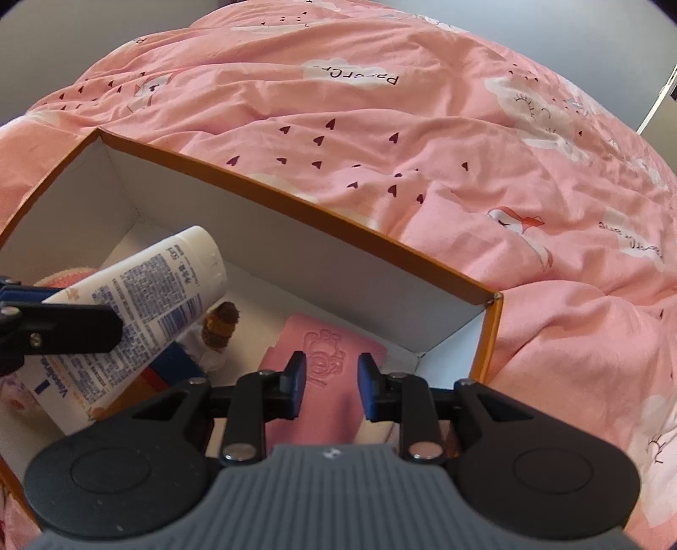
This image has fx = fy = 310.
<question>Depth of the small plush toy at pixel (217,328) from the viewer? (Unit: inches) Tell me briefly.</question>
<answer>Estimated at 6 inches.</answer>
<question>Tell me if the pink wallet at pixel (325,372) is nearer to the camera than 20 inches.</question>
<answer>yes</answer>
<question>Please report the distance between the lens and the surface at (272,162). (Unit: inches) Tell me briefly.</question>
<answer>11 inches, roughly.</answer>
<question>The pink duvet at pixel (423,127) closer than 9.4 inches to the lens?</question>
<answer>no</answer>
